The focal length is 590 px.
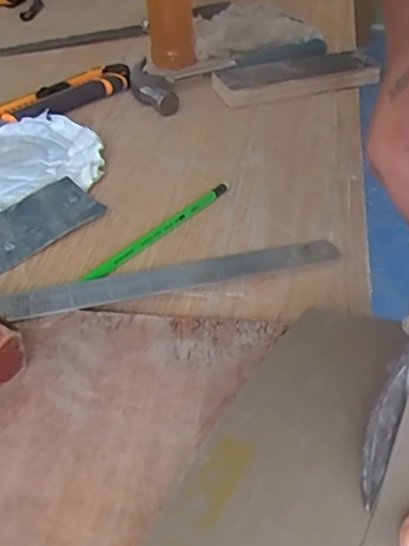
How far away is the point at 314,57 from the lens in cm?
65.2

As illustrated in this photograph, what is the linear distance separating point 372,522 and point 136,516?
103mm

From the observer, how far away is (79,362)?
1.093 feet

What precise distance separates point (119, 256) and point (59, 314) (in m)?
0.067

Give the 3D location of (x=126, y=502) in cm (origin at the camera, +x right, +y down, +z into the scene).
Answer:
(-3.3, 10.0, 26.6)

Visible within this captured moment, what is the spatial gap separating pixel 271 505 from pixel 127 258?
224mm

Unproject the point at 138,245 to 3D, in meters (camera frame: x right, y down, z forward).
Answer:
(-0.044, -0.019, 0.420)

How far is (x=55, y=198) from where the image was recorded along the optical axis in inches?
18.17

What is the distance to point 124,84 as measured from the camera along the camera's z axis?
625 millimetres

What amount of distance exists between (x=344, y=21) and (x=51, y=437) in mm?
714

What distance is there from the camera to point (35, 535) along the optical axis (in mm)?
258

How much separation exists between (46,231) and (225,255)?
0.429 ft

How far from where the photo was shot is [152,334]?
1.133 ft

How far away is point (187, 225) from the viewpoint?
443 mm

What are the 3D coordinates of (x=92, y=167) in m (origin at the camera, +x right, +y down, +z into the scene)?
(-0.088, -0.086, 0.490)

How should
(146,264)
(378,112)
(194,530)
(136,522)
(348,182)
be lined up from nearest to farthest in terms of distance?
(194,530) < (136,522) < (378,112) < (146,264) < (348,182)

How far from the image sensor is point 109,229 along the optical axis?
1.463 feet

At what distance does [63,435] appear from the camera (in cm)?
29.6

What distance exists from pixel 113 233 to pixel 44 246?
48 mm

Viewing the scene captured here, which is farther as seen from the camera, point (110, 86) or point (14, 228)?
point (110, 86)

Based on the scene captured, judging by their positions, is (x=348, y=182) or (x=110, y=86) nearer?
(x=348, y=182)

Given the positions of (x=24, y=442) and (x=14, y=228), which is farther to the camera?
(x=14, y=228)

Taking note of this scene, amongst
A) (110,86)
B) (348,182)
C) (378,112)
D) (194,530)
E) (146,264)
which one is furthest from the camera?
(110,86)
